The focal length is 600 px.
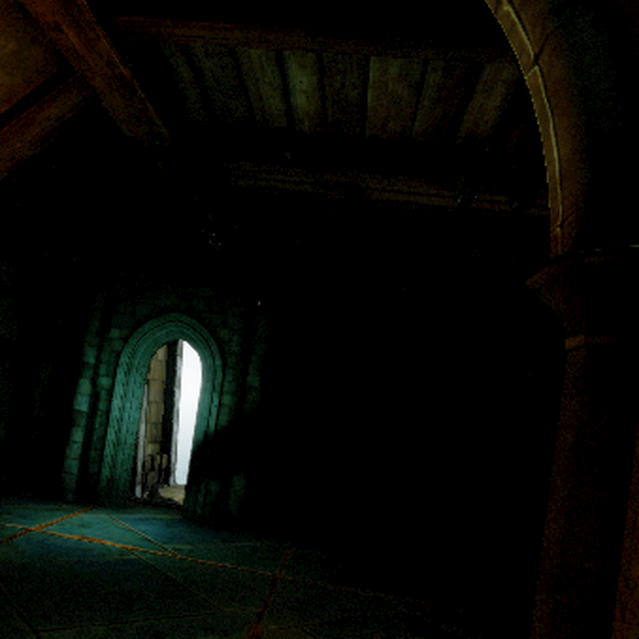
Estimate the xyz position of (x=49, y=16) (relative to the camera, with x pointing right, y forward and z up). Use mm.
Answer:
(-1497, 3381, 1645)

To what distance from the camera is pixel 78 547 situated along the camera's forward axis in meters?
8.98

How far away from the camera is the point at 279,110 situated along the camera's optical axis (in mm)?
5006

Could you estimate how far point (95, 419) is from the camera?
12589 millimetres

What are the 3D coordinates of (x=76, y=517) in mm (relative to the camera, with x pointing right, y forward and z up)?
(-4709, 10906, -3825)

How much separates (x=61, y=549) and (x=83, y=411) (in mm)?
4222

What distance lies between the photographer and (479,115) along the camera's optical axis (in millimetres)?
4753

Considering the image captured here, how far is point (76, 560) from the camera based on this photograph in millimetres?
8308

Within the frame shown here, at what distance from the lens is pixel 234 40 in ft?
11.9

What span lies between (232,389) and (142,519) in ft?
10.7

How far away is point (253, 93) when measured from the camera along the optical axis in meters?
4.80

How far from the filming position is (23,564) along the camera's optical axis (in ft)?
25.4

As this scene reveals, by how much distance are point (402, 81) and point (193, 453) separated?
10.0 metres

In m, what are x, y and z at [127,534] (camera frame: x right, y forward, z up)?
(-3.50, 10.29, -3.90)

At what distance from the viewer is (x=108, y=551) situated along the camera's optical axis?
9.05 metres
